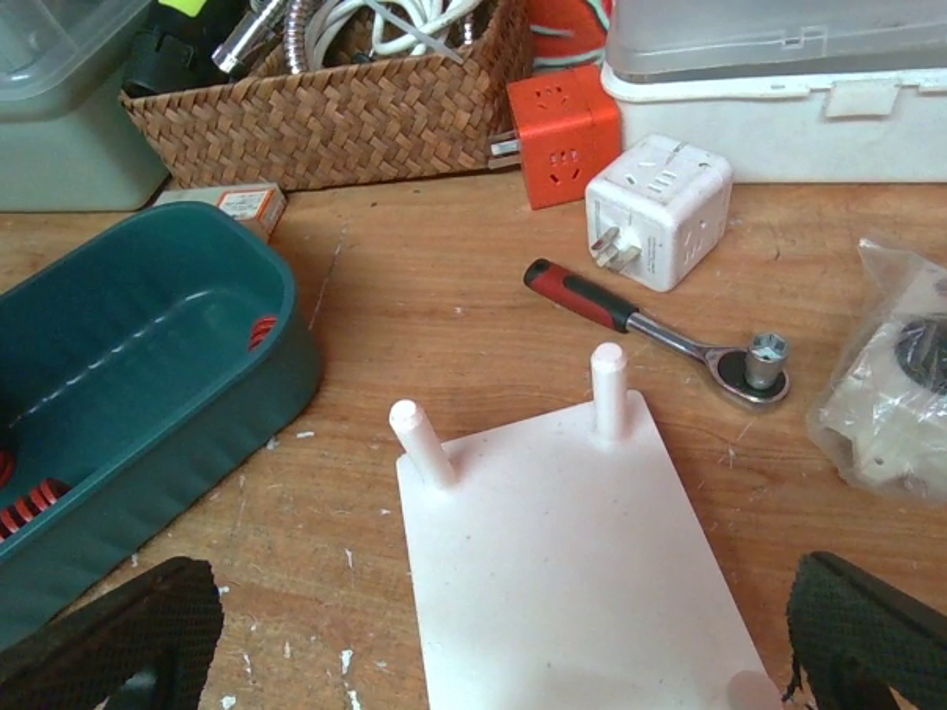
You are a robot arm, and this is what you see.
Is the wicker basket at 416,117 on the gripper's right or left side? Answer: left
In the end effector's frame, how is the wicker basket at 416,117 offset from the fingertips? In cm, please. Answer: 5.8 to the left, 4.4 up and 34.4 forward
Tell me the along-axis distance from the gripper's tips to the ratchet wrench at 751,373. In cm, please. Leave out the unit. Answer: 17.6
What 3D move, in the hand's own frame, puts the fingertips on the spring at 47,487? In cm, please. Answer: 22.0 to the left, 10.7 down and 16.0 forward
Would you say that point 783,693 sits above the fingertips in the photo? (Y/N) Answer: N
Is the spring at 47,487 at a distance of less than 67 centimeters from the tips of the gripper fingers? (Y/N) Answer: Y
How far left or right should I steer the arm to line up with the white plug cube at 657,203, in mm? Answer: 73 to the right
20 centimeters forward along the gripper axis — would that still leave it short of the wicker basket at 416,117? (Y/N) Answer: Y
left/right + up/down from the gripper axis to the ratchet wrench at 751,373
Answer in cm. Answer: 11.0 to the right and 5.1 down
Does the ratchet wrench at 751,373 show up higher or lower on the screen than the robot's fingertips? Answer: higher
